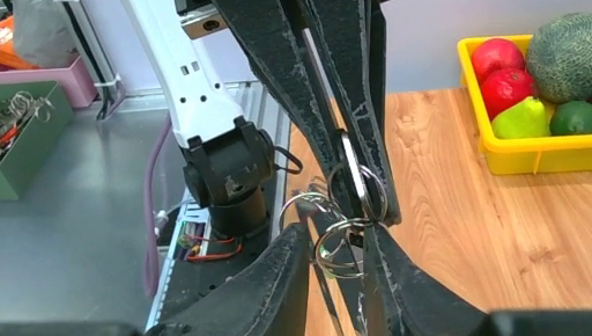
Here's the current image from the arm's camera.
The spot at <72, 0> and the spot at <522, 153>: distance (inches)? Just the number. 25.2
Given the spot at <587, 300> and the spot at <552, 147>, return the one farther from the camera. spot at <552, 147>
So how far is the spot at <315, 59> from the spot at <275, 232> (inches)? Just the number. 17.9
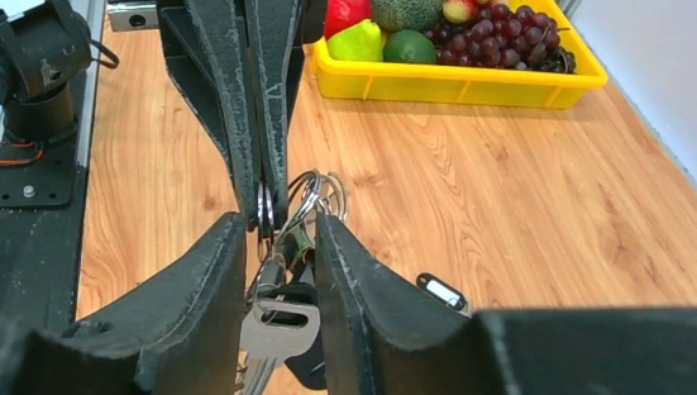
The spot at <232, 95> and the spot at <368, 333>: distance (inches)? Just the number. 3.5
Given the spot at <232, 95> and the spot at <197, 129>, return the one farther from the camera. spot at <197, 129>
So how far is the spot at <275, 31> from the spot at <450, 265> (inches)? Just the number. 17.2
